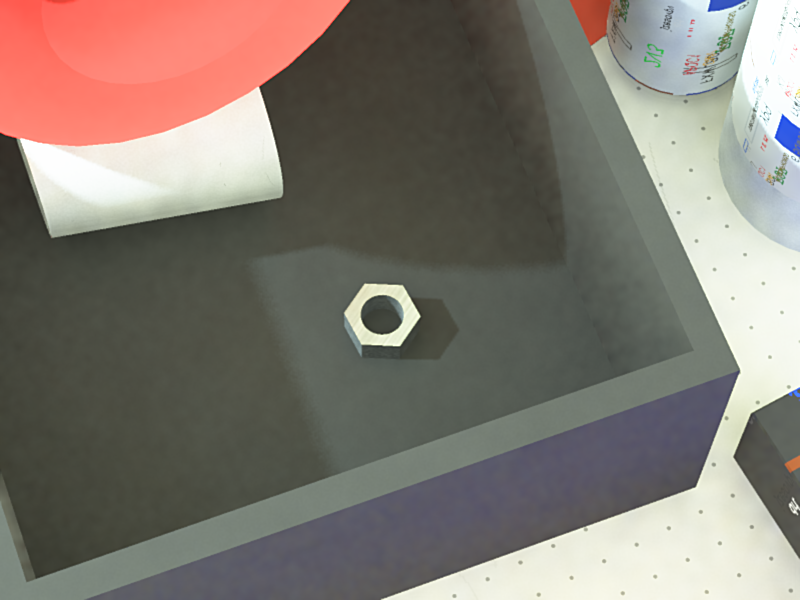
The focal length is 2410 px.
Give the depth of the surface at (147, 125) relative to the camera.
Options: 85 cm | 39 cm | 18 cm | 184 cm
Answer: 85 cm
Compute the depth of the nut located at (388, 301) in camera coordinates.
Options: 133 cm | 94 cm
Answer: 94 cm
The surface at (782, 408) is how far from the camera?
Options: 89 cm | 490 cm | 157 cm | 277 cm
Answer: 89 cm
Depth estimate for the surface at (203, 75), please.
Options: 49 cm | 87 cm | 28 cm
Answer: 87 cm
